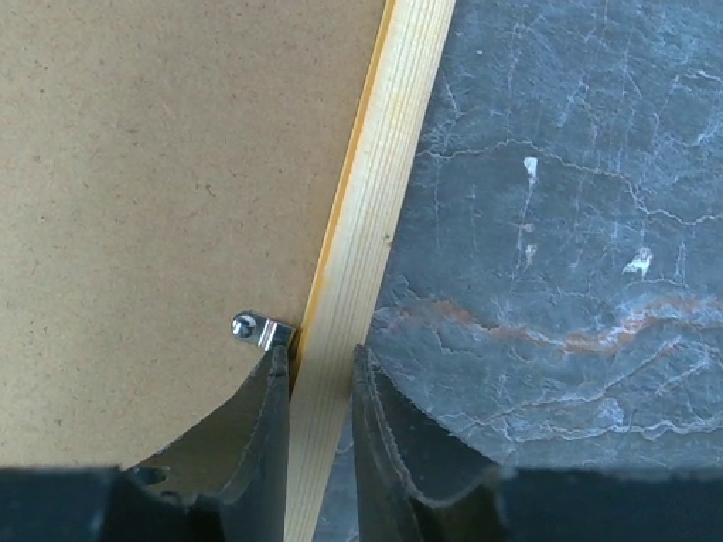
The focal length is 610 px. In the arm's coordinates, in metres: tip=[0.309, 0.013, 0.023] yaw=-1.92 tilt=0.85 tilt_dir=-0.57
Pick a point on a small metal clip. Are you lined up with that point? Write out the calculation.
Small metal clip: pixel (256, 329)
Spot straight below the gripper: (314, 353)
Error right in the picture ≈ -0.014 m
Error up in the picture ≈ 0.006 m
Picture right, in the arm's axes = (cos(yaw), sin(yaw)) = (cos(-1.92), sin(-1.92)) = (-0.342, -0.940)
Picture up, in the arm's axes = (-sin(yaw), cos(yaw)) = (0.940, -0.342)
Move = error right × picture right + error up × picture up = -0.014 × (-0.342, -0.940) + 0.006 × (0.940, -0.342) = (0.010, 0.011) m
Target = tip + move = (0.309, 0.013) + (0.010, 0.011) = (0.319, 0.024) m
Distance to move = √(0.010² + 0.011²) = 0.015 m
Lined up (within 0.02 m)? 0.015 < 0.02, so yes
